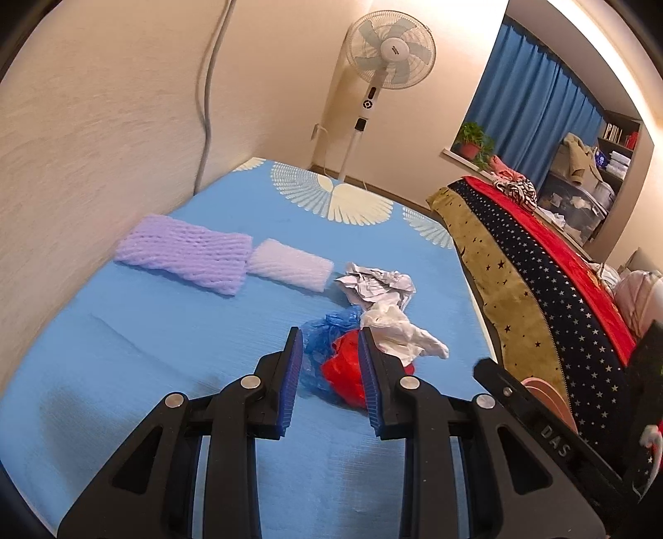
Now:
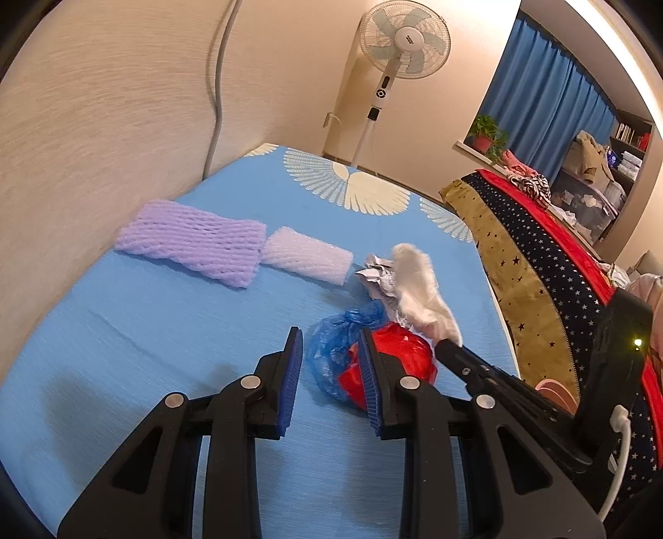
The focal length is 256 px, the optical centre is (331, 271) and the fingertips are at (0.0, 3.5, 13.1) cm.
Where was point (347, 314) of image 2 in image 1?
[327, 318]
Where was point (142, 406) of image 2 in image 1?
[138, 412]
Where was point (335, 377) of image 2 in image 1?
[319, 377]
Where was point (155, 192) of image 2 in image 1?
[149, 206]
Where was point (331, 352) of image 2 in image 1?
[312, 352]
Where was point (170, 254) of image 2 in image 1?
[165, 265]
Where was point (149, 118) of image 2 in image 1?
[142, 138]
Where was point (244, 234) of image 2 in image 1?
[231, 246]
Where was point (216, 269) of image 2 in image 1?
[207, 278]
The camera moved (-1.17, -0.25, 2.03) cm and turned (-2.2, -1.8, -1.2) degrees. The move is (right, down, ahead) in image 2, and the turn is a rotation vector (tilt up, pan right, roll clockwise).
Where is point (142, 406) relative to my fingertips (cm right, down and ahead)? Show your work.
In image 1: (138, 412)
Lens distortion: too large to triangulate
Estimated depth ≈ 11.1 cm
Right of the camera ≈ -11.9 cm
Down from the camera ≈ 8.6 cm
Offset = (right, down, depth) - fingertips = (-11.9, 8.6, 11.1) - (0.0, 3.5, 13.1) = (-11.9, 5.1, -2.0) cm
If I closed now, would that point be between the fingertips? no
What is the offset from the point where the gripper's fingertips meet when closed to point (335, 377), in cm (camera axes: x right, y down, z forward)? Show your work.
In image 1: (319, 377)
Lens distortion: too large to triangulate
Estimated depth ≈ 17.0 cm
Right of the camera ≈ 0.3 cm
Down from the camera ≈ 7.5 cm
Offset = (right, down, depth) - fingertips = (0.3, 7.5, 17.0) - (0.0, 3.5, 13.1) = (0.3, 4.0, 3.9) cm
If I closed now, would that point be between the fingertips? no
